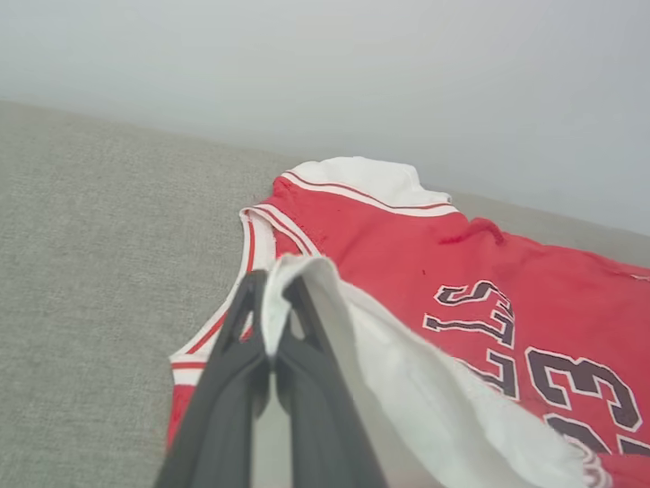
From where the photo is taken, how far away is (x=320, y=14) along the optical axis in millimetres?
517

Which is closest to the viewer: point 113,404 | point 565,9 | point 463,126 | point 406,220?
point 113,404

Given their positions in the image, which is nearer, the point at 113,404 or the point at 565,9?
the point at 113,404

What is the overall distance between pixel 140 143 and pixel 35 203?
0.125 m

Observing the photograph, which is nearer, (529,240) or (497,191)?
(529,240)

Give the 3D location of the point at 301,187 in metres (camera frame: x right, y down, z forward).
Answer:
(-0.021, -0.050, 0.386)

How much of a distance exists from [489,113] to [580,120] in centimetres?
13.3

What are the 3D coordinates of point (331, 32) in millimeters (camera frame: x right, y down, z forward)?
(7, -255, 531)

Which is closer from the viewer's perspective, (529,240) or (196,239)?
(196,239)

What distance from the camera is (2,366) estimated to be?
208mm

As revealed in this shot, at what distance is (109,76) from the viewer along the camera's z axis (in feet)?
1.791

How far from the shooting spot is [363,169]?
430 millimetres

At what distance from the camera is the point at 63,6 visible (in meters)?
0.488

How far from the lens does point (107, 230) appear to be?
0.964ft

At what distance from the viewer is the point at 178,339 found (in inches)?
9.72

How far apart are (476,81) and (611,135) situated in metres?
0.234

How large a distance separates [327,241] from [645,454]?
9.78 inches

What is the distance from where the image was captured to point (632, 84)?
1.981ft

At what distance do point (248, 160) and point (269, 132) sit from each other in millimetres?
206

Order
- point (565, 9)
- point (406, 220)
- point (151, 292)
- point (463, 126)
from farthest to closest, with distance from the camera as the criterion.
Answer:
point (463, 126) > point (565, 9) > point (406, 220) > point (151, 292)

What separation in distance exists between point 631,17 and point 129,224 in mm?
622

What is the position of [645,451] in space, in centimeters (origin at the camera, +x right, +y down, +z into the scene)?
(20.3, 13.2, 28.3)

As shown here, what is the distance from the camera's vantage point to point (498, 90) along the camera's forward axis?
0.595 metres
